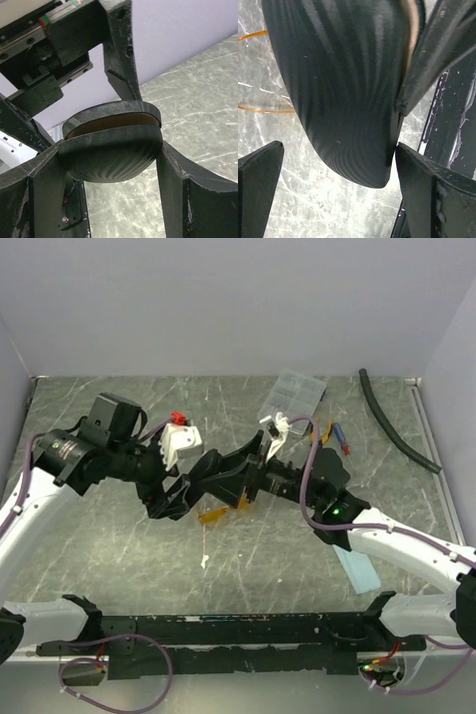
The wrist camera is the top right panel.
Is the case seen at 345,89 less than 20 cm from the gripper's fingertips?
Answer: yes
